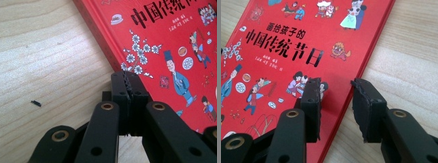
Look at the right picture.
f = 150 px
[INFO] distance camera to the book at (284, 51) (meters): 0.13
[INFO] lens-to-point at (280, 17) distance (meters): 0.16
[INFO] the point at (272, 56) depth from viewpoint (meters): 0.14
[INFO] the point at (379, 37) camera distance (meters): 0.11
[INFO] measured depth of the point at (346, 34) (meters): 0.11
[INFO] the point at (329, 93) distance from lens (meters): 0.10
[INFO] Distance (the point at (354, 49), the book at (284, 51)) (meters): 0.07
